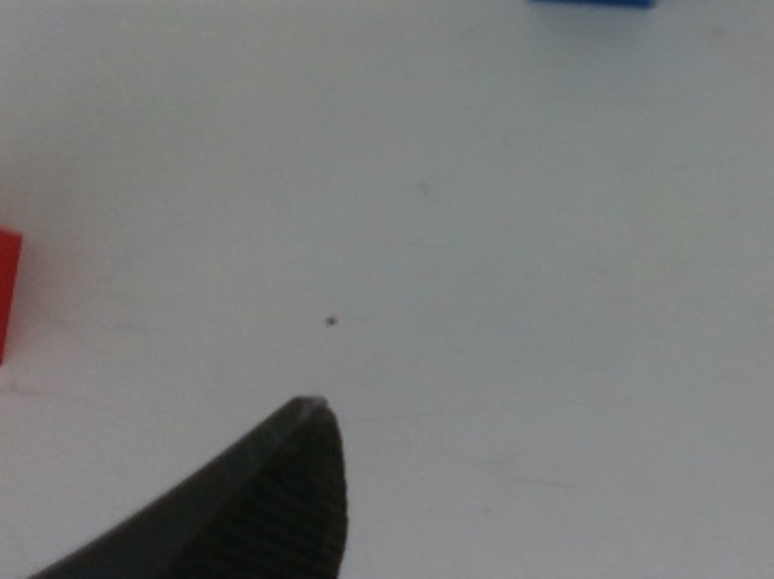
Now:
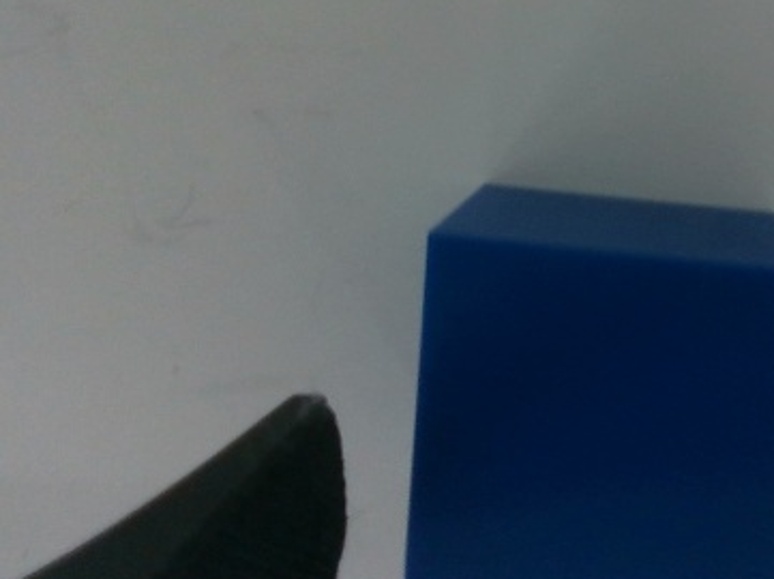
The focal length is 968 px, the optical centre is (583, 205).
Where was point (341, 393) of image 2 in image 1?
[476, 8]
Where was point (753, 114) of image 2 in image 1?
out of view
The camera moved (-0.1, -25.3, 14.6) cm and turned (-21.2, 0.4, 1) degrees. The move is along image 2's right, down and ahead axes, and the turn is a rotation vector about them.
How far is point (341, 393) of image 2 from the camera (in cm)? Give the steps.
Same point in image 1: (476, 8)
Lens distortion: small
Corrected for the turn = (476, 8) rotated by (21.2, -0.4, -1) degrees = (443, -414)
Disparity in y = -414 - 393 = -807 px
Pixels from centre = -414 - 205 = -619 px
Depth = (focal length * move down - pixels from centre * move ahead) / disparity = (968 * (-25.3) - (-619) * 14.6) / (-807) = (-24490.4 - (-9037.4)) / (-807) = -15453 / (-807) = 19.1 cm
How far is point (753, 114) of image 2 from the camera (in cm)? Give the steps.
Same point in image 1: out of view, so can't triangulate
Depth by eye: about 17.1 cm
